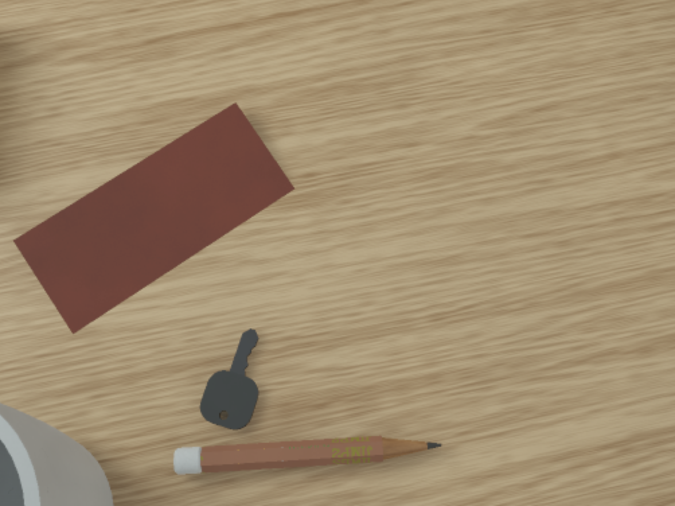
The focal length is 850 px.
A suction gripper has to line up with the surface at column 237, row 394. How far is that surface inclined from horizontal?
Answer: 0°
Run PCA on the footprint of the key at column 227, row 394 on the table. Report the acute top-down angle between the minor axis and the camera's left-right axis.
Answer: 18°
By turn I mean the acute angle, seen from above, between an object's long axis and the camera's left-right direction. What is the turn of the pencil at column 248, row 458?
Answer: 3°
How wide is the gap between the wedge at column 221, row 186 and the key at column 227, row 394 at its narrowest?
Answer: 4.4 cm
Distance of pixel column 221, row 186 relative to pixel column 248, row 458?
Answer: 12.5 cm
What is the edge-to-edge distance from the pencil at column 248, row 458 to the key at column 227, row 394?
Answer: 0.7 cm
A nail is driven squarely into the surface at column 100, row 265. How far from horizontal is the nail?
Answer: 79°
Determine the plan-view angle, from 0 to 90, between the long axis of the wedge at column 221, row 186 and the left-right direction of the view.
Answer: 35°
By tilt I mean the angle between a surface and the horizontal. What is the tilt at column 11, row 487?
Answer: 0°
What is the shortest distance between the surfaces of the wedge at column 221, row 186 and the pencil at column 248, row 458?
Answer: 7.1 cm
